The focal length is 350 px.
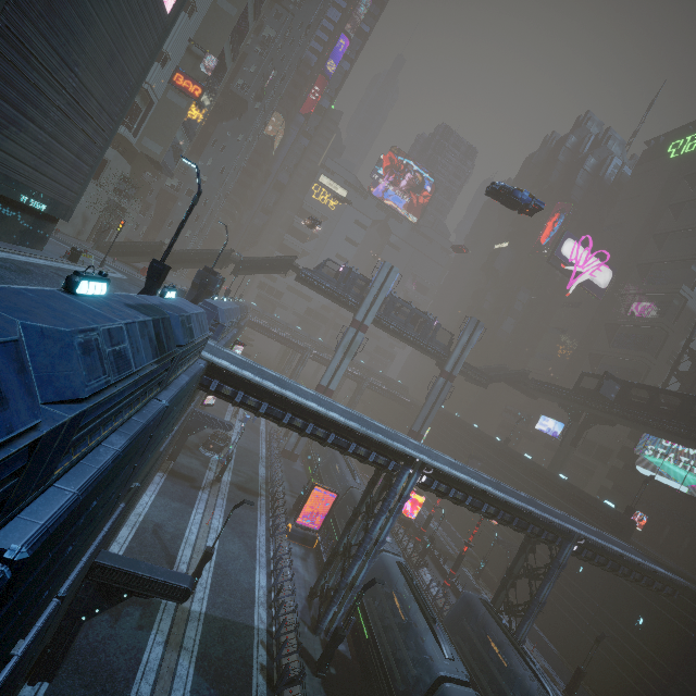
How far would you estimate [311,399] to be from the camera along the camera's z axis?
19.6 meters

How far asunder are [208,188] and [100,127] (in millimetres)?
41606

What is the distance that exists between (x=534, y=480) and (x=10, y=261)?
2062 inches

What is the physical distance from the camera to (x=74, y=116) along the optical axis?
17.1 metres

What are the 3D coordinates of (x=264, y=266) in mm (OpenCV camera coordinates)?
(-9764, -9509, 40844)

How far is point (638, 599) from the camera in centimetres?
2931

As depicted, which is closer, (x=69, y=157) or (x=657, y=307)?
(x=69, y=157)

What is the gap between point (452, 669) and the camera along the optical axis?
21797 mm

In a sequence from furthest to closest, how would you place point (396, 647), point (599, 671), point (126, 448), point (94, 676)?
point (599, 671)
point (396, 647)
point (94, 676)
point (126, 448)

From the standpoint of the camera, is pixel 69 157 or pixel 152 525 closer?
pixel 69 157

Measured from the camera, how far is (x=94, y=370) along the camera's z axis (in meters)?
5.04

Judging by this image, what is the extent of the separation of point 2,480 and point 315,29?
86.1m

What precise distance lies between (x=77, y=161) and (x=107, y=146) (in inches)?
89.5

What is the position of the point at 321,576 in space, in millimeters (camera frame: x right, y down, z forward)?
(-1743, 14976, 22766)

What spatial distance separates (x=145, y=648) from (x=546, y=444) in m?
63.6

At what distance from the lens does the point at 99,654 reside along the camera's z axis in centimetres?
1406

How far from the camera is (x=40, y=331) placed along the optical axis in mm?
4246

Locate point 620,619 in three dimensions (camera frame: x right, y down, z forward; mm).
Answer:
(23423, 23330, 29922)

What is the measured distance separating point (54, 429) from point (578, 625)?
147 feet

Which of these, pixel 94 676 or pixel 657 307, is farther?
pixel 657 307

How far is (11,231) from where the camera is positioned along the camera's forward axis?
17344 millimetres

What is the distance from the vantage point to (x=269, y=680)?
16.5 metres

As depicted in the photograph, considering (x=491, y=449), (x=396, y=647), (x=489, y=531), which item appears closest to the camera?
(x=396, y=647)
